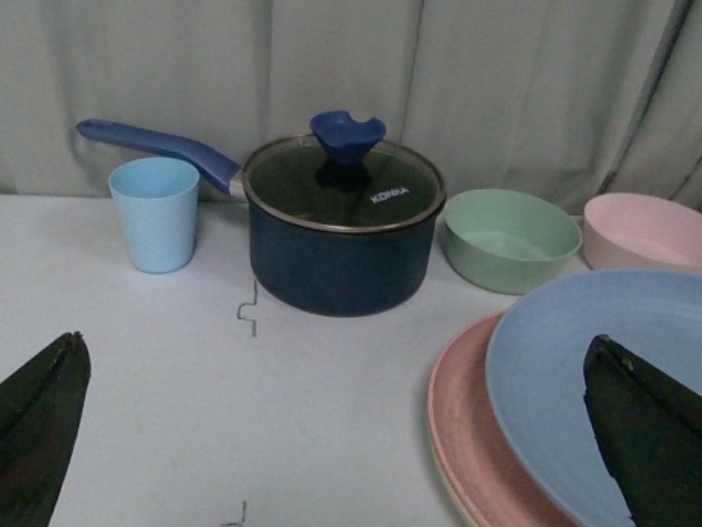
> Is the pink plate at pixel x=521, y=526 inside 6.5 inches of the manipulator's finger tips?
no
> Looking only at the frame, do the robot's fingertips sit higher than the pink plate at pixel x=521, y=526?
yes
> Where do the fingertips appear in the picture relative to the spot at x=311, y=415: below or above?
above
